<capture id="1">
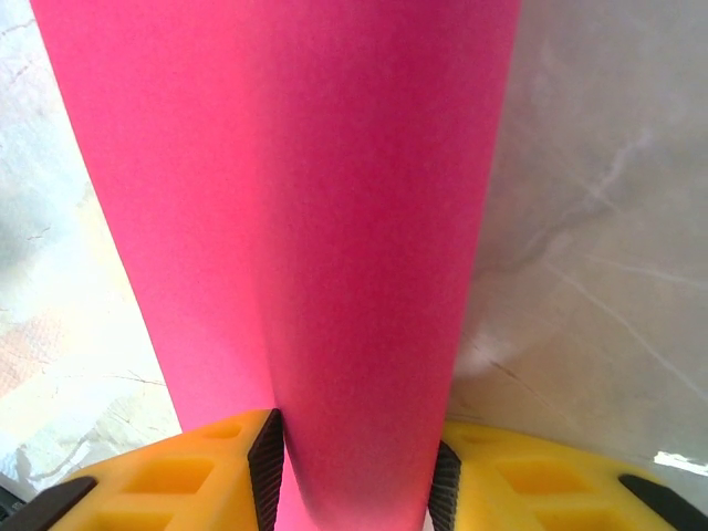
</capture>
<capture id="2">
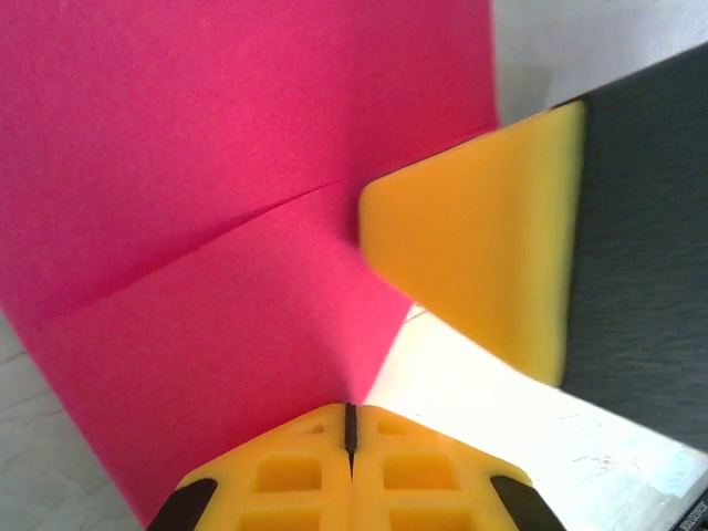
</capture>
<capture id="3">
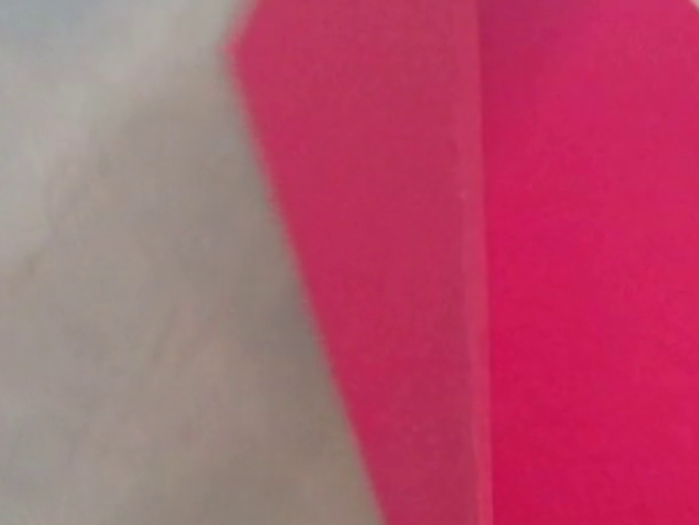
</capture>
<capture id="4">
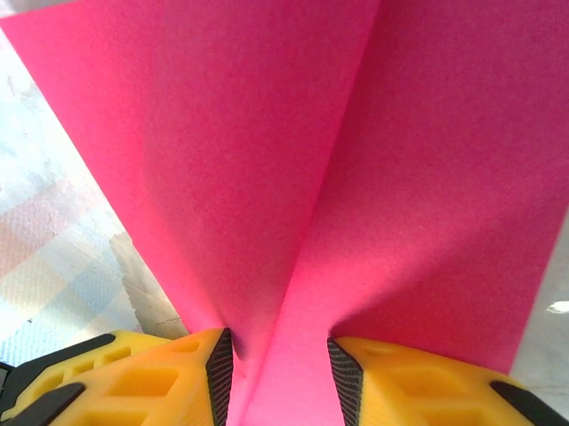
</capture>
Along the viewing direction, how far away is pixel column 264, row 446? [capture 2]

approximately 0.073 m

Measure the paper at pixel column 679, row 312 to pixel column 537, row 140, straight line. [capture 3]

approximately 0.043 m

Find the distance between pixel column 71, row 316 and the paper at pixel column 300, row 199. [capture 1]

approximately 0.103 m

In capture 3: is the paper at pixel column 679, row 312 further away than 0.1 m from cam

yep

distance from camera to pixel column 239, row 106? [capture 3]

approximately 0.186 m

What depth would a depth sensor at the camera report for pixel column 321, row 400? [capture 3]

approximately 0.156 m

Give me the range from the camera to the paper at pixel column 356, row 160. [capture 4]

approximately 0.054 m

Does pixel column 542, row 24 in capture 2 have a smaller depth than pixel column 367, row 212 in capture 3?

yep

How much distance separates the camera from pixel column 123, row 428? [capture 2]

approximately 0.067 m

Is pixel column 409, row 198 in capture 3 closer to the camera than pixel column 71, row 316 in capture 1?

nope

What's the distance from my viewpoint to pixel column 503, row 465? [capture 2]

approximately 0.067 m

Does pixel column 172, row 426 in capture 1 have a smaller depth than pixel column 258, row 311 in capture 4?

nope

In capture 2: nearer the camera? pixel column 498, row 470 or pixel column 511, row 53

pixel column 498, row 470

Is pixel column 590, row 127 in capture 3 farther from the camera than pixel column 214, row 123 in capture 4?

yep

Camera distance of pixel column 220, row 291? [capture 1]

approximately 0.081 m

